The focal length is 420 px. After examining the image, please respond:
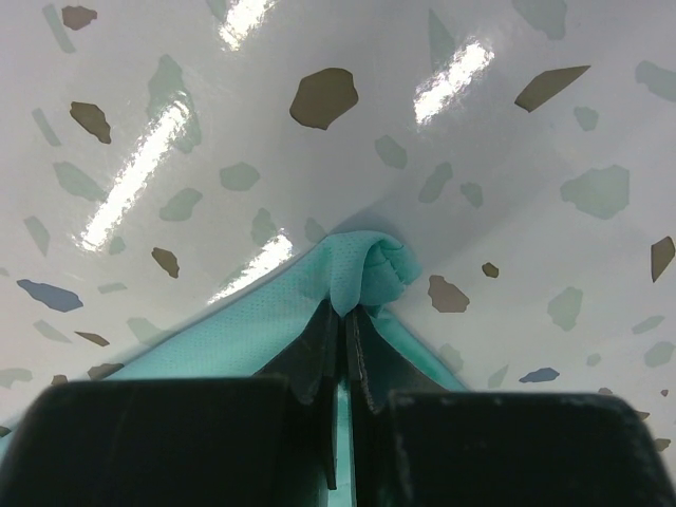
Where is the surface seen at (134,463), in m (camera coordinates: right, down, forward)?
(-0.015, 0.015, 0.030)

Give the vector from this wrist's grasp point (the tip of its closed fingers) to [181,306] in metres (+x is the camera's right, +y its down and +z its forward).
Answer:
(-0.060, -0.001, 0.004)

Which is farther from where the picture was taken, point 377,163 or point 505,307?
point 505,307

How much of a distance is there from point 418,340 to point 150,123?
0.118 metres

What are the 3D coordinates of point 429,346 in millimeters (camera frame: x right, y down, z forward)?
(33, 34, 164)

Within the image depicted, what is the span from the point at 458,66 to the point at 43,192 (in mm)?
128

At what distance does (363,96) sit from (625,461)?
0.101 meters

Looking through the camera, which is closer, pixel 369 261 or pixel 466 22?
pixel 466 22

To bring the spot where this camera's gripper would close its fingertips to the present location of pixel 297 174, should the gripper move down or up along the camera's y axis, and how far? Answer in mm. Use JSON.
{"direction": "up", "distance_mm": 43}

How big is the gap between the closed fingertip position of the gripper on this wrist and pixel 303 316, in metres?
0.014

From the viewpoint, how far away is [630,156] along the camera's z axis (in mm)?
119

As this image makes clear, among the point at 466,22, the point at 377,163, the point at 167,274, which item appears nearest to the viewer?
the point at 466,22

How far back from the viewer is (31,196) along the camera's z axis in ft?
0.420

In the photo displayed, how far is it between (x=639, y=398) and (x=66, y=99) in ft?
0.795

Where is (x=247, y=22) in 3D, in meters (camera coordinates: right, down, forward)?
(-0.024, -0.058, 0.101)

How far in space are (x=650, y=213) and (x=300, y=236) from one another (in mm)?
111

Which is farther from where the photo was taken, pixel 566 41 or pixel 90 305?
pixel 90 305

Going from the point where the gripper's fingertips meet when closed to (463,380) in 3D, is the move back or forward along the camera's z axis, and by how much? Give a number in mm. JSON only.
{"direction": "forward", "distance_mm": 26}

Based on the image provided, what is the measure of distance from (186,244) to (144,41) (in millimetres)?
61

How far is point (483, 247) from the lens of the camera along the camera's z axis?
138 mm

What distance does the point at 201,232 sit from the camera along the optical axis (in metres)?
0.135

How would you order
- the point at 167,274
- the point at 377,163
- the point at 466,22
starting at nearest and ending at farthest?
1. the point at 466,22
2. the point at 377,163
3. the point at 167,274

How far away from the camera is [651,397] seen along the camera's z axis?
18.2 cm

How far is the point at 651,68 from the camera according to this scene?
0.106m

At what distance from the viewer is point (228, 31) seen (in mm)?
102

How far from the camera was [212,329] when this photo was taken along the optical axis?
154 mm

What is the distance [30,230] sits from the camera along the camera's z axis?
0.135 meters
